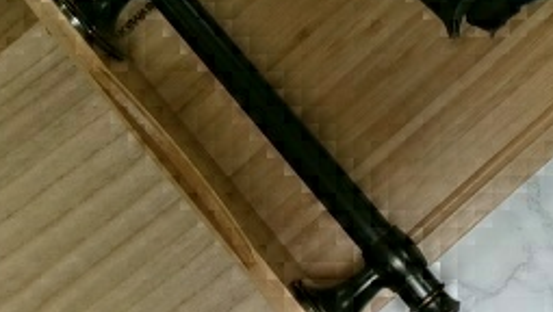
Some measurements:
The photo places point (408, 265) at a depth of 355 mm.
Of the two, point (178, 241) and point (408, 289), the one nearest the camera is point (408, 289).
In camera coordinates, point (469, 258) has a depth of 425 mm.
